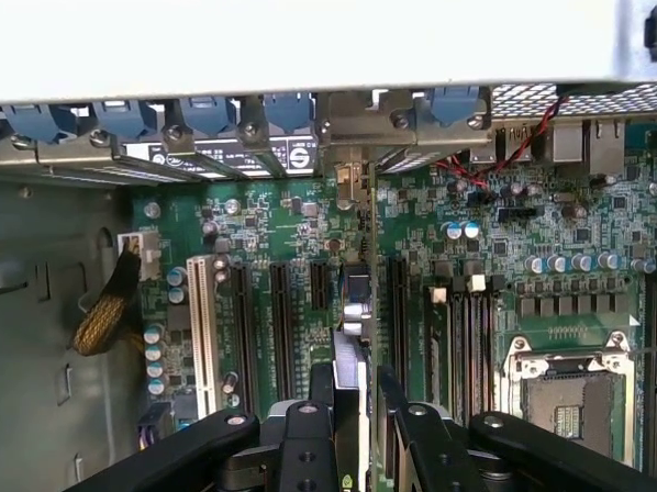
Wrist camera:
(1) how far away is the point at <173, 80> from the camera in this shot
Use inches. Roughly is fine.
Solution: Its depth is about 3 in.
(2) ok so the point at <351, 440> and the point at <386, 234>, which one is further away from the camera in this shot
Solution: The point at <386, 234> is more distant.
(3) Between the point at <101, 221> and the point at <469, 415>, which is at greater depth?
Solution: The point at <469, 415> is more distant.
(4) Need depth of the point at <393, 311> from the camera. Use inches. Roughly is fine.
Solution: It's roughly 9 in from the lens.
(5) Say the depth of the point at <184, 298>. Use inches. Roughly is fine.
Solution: Roughly 9 in.
